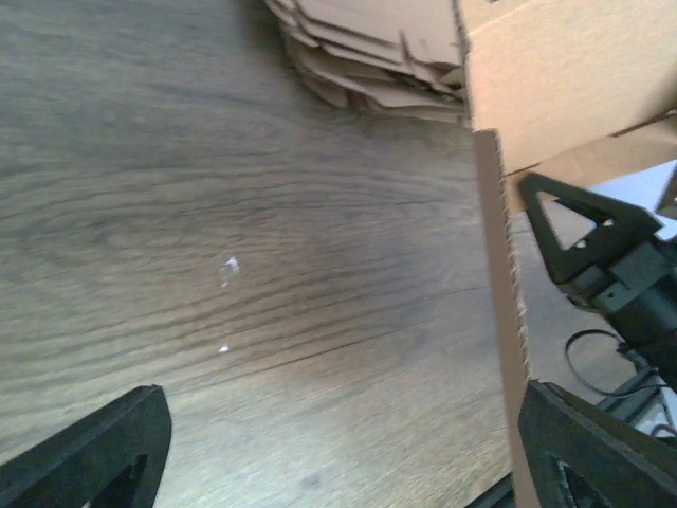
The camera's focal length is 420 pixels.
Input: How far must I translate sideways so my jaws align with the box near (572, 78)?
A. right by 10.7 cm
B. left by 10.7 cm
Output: A
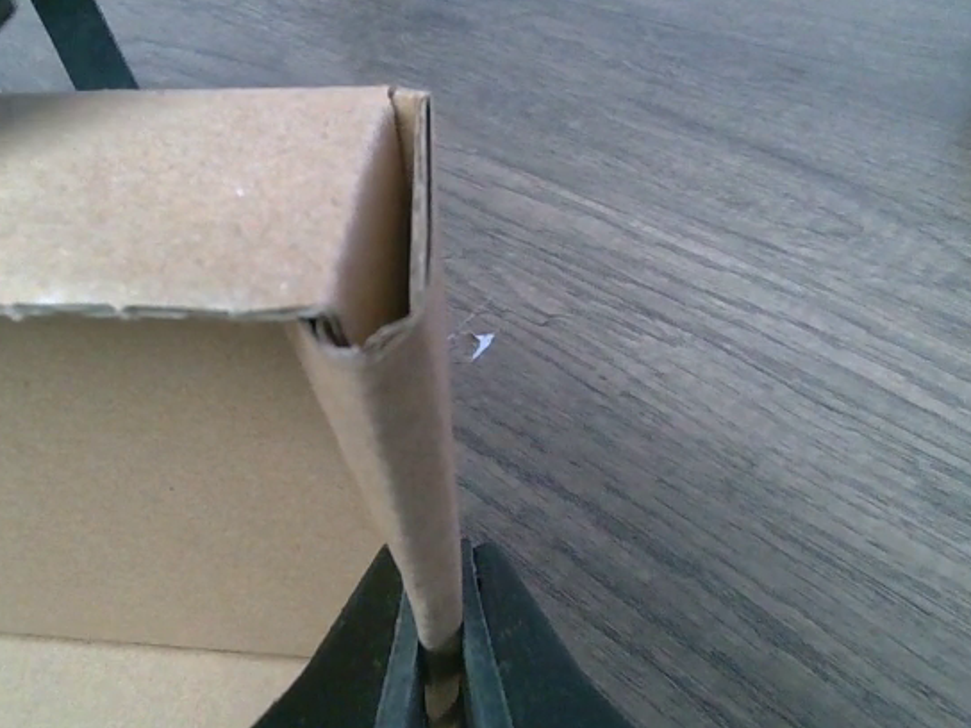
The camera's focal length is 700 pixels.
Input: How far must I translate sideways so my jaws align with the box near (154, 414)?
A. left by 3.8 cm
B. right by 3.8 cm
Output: A
